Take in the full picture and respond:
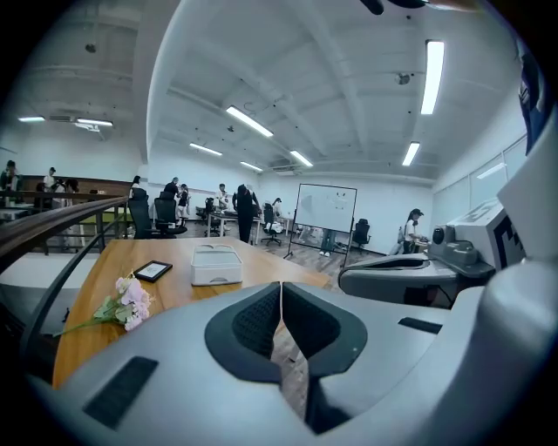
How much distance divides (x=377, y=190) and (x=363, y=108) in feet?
9.511

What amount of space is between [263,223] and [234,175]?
11.175 ft

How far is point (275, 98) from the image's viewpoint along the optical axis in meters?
2.371

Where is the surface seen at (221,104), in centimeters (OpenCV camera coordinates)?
(-153.1, -299.0, 258.2)

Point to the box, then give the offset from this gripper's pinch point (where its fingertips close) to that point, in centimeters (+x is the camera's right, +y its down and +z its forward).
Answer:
[215,264], offset (-25.0, 11.7, 34.1)

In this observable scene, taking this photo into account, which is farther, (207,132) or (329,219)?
(207,132)

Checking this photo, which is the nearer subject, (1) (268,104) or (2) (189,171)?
(1) (268,104)

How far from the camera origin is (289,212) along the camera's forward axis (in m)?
5.437

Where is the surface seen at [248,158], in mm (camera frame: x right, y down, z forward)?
(-1449, -2843, 5692)

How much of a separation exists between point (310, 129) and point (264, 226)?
3.331 m

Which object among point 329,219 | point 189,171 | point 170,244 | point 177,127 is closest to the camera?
point 170,244

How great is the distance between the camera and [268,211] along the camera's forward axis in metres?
3.994

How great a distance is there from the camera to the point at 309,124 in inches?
134.26

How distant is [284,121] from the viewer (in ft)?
10.971

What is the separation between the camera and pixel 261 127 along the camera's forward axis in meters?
2.659

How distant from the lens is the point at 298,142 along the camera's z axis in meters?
4.370

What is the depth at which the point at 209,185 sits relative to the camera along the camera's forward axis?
5196 mm

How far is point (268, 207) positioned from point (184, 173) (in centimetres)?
370.1
